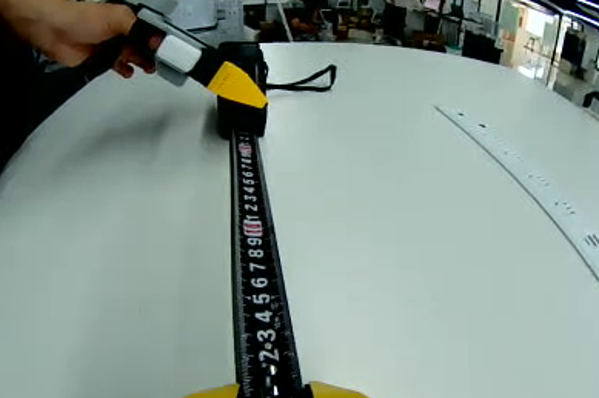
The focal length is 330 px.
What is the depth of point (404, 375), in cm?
12.8
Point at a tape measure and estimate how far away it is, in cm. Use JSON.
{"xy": [267, 366], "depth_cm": 11.9}
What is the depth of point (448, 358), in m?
0.132
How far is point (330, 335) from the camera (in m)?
0.146
